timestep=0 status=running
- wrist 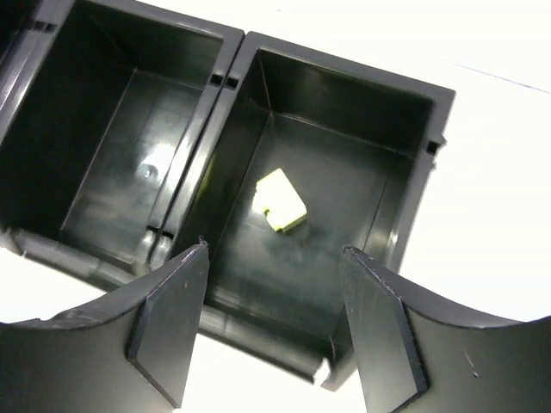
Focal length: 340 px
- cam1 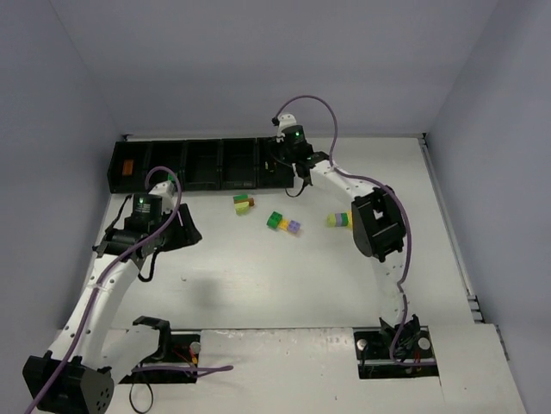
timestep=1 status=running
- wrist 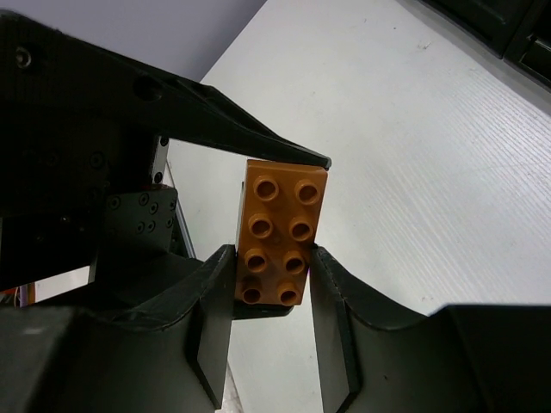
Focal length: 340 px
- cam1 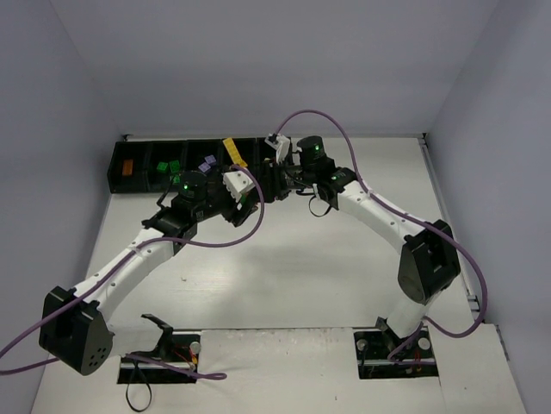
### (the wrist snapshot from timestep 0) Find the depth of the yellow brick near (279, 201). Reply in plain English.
Roughly 215 millimetres from the viewpoint.

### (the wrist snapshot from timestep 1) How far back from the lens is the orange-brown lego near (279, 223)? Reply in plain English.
The depth is 138 millimetres.

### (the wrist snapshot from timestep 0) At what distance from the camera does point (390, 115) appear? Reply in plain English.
204 millimetres or so.

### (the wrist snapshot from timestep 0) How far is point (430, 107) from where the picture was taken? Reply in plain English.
Maybe 178 millimetres.

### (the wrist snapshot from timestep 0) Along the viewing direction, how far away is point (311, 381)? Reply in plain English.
I'd say 197 millimetres.

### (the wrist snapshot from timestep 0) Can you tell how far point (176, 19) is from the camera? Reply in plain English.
197 millimetres, roughly.

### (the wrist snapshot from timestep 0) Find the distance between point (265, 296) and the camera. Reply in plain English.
Point (265, 296) sits about 239 millimetres away.

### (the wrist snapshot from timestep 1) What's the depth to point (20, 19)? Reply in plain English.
I'd estimate 87 millimetres.

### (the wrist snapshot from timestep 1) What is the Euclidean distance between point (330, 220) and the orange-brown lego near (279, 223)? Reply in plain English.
263 millimetres

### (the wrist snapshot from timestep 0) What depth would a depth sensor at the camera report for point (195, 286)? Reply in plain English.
The depth is 131 millimetres.

